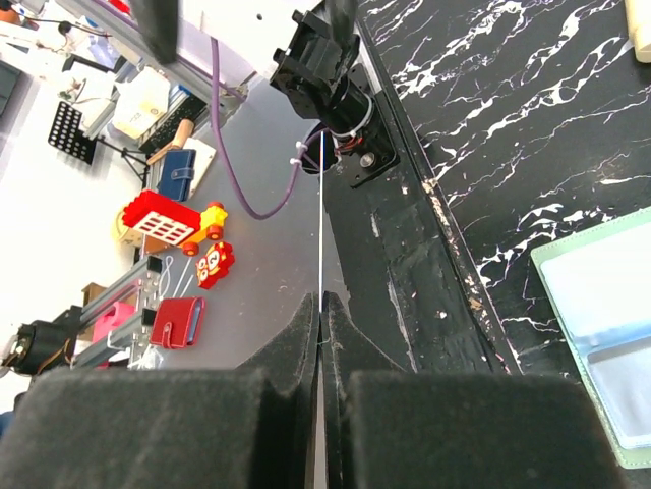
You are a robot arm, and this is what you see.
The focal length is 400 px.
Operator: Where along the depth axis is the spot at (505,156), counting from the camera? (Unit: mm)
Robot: 378
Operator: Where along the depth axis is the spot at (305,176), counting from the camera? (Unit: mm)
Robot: 561
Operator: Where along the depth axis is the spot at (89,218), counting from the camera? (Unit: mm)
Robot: 2446
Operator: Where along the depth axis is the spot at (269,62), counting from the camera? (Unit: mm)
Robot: 419
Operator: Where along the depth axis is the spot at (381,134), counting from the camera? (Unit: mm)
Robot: 484
